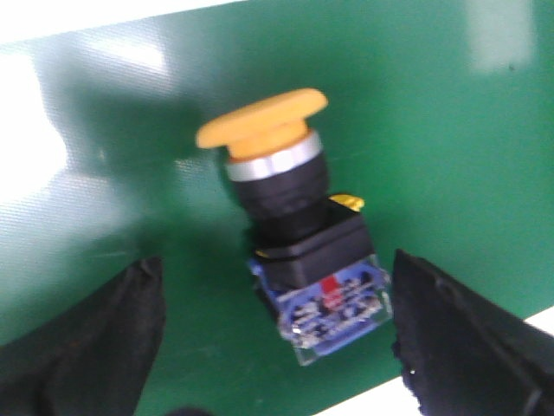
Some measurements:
Q: Need depth of the point at (185, 178) from the camera. Measure in millimeters. Reply in plain English.
A: The point at (185, 178) has a depth from the camera of 139 mm.
Q: At what distance from the camera does the point at (454, 14) appear in millimeters? Reply in plain English.
A: The z-distance from the camera to the point at (454, 14) is 155 mm.
Q: Of the point at (396, 91) and the point at (27, 226), is the latter farther from the camera?
A: no
Q: The point at (27, 226) to the point at (454, 14), how far in millimeters? Reply in plain English.
A: The real-world distance between the point at (27, 226) and the point at (454, 14) is approximately 160 mm.
Q: Depth estimate for the point at (181, 209), please. Measure in millimeters. Reply in plain English.
A: The range from the camera to the point at (181, 209) is 140 mm.
Q: Estimate the distance from the camera to the point at (250, 380). Measure in millimeters. Reply in plain English.
A: From where the picture was taken, the point at (250, 380) is about 155 mm away.
